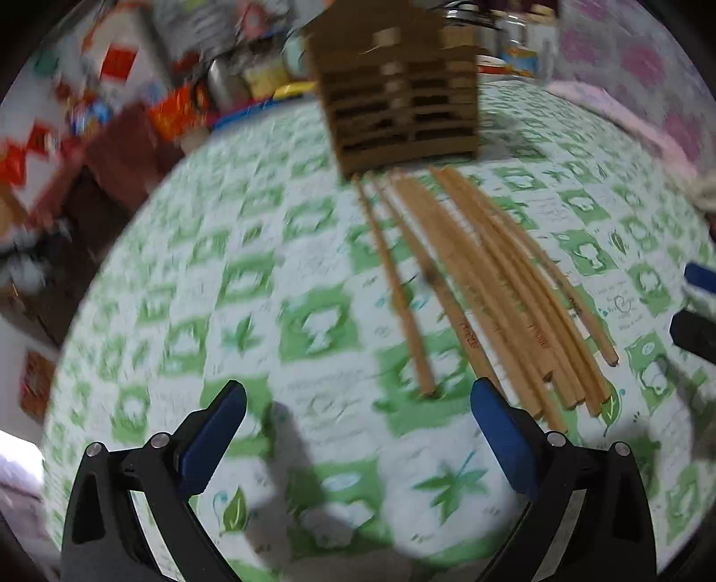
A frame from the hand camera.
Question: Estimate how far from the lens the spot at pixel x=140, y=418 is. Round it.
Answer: 12 centimetres

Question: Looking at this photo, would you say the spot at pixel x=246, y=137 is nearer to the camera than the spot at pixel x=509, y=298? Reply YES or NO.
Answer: NO

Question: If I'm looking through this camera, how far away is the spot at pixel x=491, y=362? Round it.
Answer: 12 centimetres

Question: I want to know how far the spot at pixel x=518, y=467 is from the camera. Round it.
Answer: 7 centimetres

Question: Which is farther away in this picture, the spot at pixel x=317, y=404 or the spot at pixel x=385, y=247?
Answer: the spot at pixel x=385, y=247

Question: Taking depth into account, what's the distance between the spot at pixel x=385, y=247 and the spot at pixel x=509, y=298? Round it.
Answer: 8 centimetres

